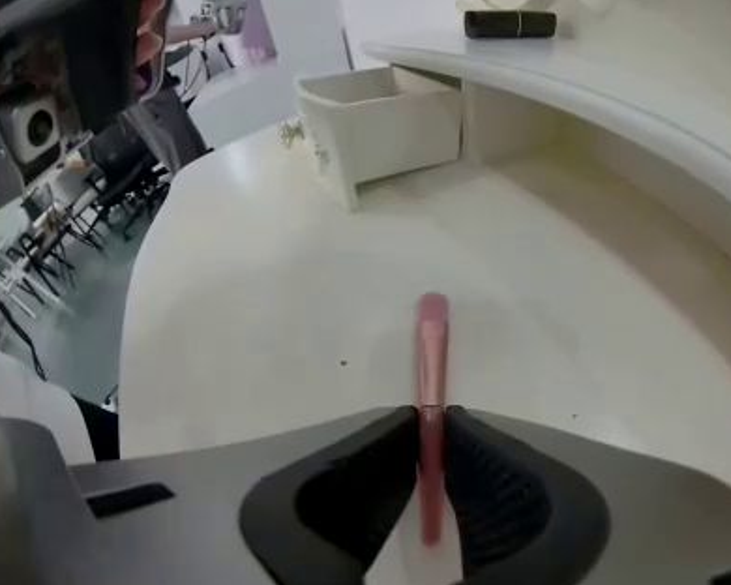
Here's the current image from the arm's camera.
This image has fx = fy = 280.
Input: Is point column 207, row 336 out past 35 centimetres from the camera?
Output: no
Input: Is point column 370, row 360 out past 30 centimetres from the camera?
Output: no
Input: Is point column 342, row 134 out past 36 centimetres from the camera?
Output: no
Input: Is point column 522, row 42 out past 10 centimetres from the camera?
Output: yes
Input: Is point column 201, row 434 out past 6 centimetres from the camera?
Output: yes
